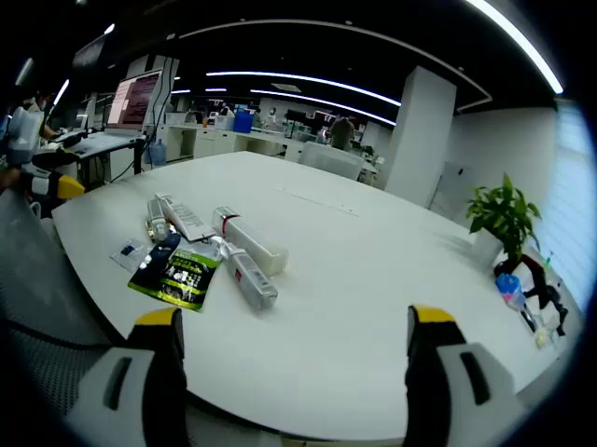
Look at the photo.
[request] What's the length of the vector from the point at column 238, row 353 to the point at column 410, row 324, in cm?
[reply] Roughly 16.3 centimetres
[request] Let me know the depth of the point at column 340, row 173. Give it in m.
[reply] Roughly 1.225 metres
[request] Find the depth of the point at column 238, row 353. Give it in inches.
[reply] Roughly 6.3 inches
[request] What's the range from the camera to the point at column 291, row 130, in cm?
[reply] Roughly 521.1 centimetres
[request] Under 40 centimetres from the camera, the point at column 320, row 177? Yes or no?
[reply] No
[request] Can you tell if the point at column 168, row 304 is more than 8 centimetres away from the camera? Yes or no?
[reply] Yes
